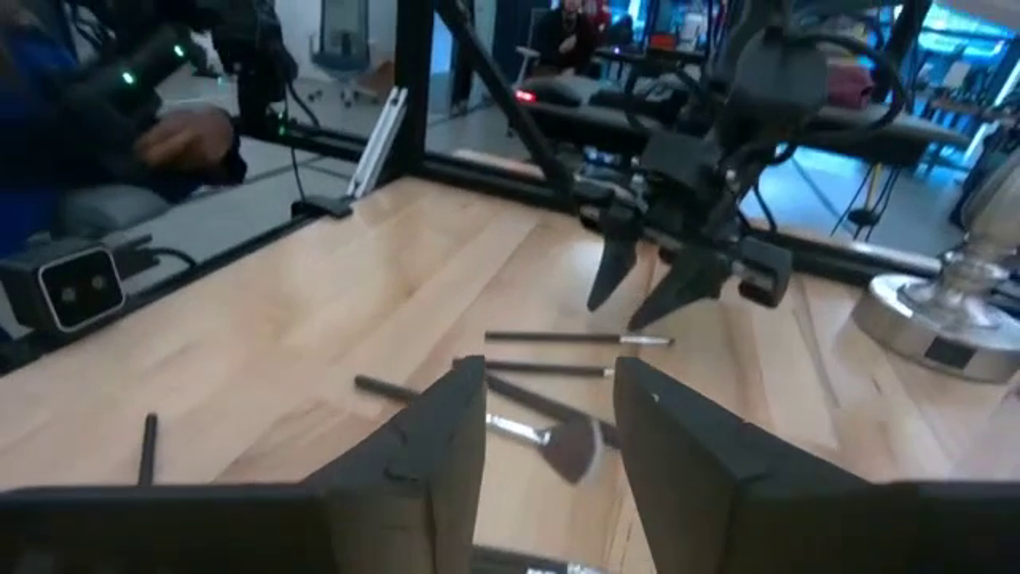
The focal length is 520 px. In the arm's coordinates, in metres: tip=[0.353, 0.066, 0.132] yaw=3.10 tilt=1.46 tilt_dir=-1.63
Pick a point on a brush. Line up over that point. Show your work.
Brush: pixel (568, 444)
Spot straight below the gripper: below the picture
Offset right in the picture ~ 0.047 m
Offset up in the picture ~ 0.135 m
Picture right, in the arm's axes = (cos(yaw), sin(yaw)) = (cos(3.10), sin(3.10)) = (-0.999, 0.042)
Picture up, in the arm's axes = (-sin(yaw), cos(yaw)) = (-0.042, -0.999)
Move = offset right * picture right + offset up * picture up = 0.047 * (-0.999, 0.042) + 0.135 * (-0.042, -0.999) = (-0.053, -0.133) m
Goal = tip + move = (0.353, 0.066) + (-0.053, -0.133) = (0.300, -0.067) m
Length of the move = sqrt((-0.053)**2 + (-0.133)**2) = 0.143 m
Lined up to begin with (within 0.02 m)? 0.143 >= 0.02, so no
